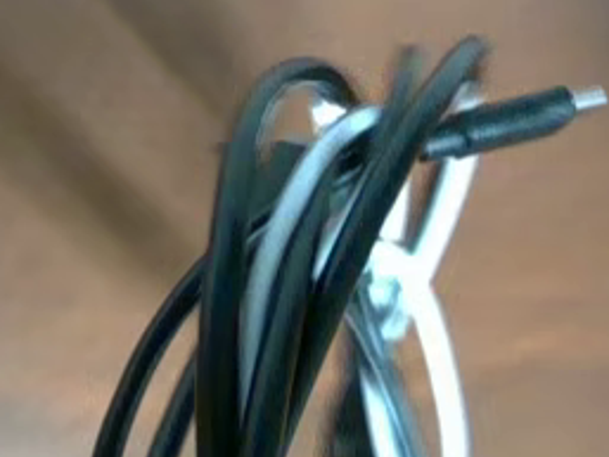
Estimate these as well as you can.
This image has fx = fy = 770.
The spot at (48,150) sits twenty-four centimetres from the camera.
The spot at (17,356) sits twenty-three centimetres from the camera.
The spot at (577,313) sits thirty-four centimetres from the camera.
The spot at (259,417) sits nine centimetres from the camera.
The spot at (290,20) sits twenty-nine centimetres from the camera.
